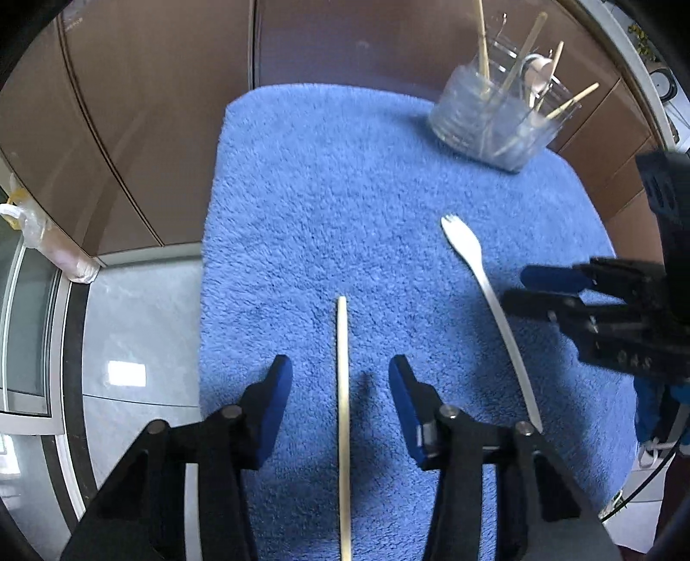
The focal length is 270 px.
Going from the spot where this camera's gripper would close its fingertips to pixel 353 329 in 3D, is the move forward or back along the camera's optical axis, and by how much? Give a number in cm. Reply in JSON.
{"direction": "forward", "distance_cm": 2.5}

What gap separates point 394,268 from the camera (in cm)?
17.5

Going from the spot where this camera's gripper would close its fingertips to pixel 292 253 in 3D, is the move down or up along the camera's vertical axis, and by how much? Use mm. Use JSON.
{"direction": "up", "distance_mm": 58}

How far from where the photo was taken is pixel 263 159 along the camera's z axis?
0.190 meters

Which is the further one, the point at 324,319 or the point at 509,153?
the point at 509,153

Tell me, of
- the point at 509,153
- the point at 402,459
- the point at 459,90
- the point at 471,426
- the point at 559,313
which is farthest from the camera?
the point at 509,153

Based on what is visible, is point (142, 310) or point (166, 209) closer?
point (166, 209)

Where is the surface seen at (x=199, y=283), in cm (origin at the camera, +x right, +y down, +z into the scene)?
(-35.7, -1.7, 60.1)

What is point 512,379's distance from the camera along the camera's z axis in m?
0.160

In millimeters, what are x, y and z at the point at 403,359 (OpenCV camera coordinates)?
(28, 31, 113)

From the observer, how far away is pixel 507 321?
17.6 cm

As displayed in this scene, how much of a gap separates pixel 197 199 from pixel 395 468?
19.40 inches

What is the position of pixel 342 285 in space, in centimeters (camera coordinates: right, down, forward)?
(0.0, -0.3, 16.4)

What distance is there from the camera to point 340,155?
0.205m

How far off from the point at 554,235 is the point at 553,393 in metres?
0.181

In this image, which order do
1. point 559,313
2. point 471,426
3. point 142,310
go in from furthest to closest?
point 142,310, point 559,313, point 471,426

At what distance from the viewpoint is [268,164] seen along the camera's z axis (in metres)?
0.189

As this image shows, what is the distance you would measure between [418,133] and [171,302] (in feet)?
2.101

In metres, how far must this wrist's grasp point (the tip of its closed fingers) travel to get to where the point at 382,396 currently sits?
0.038

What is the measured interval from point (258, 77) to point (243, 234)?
0.231 metres

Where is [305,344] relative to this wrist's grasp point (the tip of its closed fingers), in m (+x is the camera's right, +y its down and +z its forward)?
(-0.020, -0.004, 0.017)

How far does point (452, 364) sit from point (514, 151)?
0.244 metres

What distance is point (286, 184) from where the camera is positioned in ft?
0.610

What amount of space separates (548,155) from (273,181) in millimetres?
467

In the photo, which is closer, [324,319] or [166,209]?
[324,319]

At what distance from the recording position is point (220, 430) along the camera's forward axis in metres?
0.066

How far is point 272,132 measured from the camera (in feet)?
0.671
